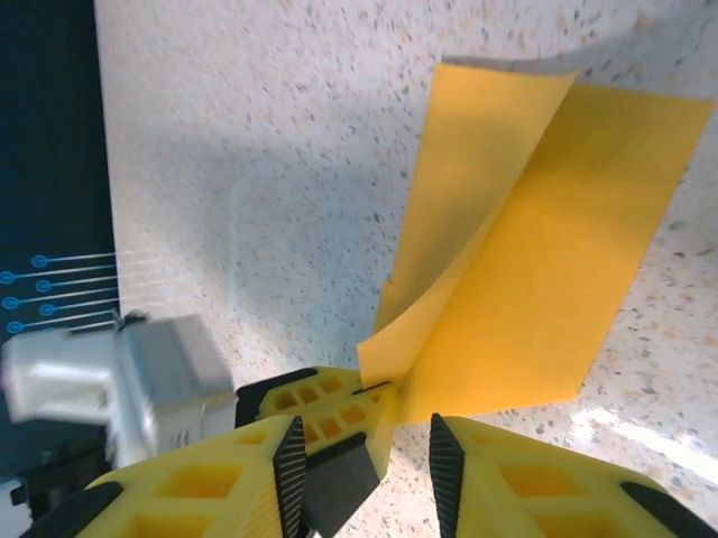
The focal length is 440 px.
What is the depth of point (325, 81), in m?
0.226
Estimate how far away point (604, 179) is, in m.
0.134
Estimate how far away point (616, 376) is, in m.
0.140
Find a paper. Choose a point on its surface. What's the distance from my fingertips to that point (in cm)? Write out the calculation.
Where the fingertips would meet: at (367, 436), depth ≈ 9.3 cm
Paper: at (519, 254), depth ≈ 15.9 cm
Ahead = object depth - fingertip depth = 15.9 - 9.3 = 6.6 cm
Right of the fingertips ≈ 5.6 cm
Down from the fingertips ≈ -4.1 cm
Distance = √(ahead² + right² + down²) = √(6.6² + 5.6² + (-4.1)²) = 9.6 cm
